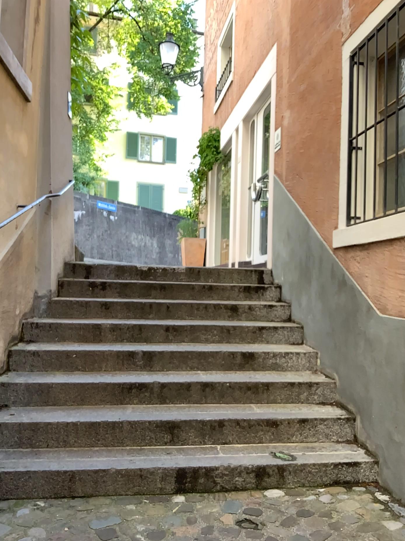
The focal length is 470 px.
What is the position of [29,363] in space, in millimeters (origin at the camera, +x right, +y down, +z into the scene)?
(-1218, 654, 3344)

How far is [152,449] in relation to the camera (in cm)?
275

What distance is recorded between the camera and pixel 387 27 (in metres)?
2.95

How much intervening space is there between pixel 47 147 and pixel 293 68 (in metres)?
2.42

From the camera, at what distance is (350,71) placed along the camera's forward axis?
10.9 feet

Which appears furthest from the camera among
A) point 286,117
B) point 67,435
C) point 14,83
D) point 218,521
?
point 286,117

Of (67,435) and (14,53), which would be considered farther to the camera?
(14,53)

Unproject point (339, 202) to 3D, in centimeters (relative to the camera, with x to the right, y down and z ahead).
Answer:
(98, -48, 336)

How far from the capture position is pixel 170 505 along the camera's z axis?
2.39 metres

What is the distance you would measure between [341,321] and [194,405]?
3.82ft

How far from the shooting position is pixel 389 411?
2608 millimetres

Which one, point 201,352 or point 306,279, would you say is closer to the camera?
point 201,352

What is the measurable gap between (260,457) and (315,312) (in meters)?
1.40

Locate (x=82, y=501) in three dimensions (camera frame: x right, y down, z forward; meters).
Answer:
(-0.61, 1.18, 2.42)

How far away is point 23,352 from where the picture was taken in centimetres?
341

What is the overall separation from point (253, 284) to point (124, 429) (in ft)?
7.52

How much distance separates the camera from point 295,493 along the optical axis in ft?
8.37

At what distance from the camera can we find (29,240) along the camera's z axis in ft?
11.7

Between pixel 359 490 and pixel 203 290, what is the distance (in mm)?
2345

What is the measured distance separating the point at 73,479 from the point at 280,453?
116 cm

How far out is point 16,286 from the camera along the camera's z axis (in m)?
3.37

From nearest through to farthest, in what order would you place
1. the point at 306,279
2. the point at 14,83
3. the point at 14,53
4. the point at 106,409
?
the point at 106,409, the point at 14,83, the point at 14,53, the point at 306,279

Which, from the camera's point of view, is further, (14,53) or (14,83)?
(14,53)
